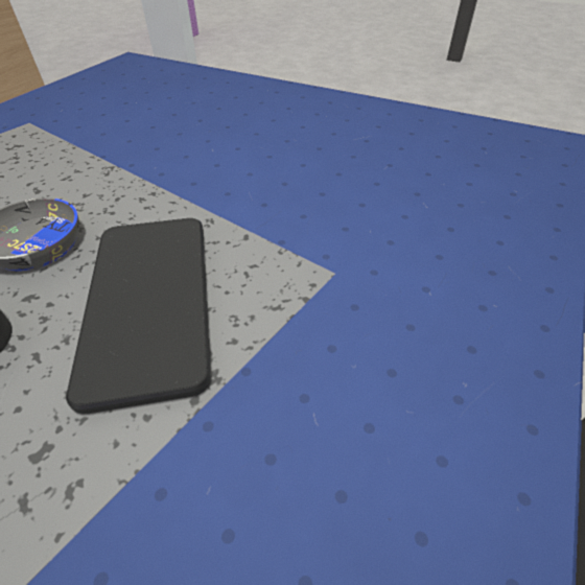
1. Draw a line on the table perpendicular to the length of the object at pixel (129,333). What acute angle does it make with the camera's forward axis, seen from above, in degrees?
80
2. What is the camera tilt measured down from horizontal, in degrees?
46
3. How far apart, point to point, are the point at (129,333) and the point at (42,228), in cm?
14.0
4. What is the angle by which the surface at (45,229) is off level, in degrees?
0
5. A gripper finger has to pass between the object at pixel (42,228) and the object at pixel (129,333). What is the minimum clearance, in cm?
1.6
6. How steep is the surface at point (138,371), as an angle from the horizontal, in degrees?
0
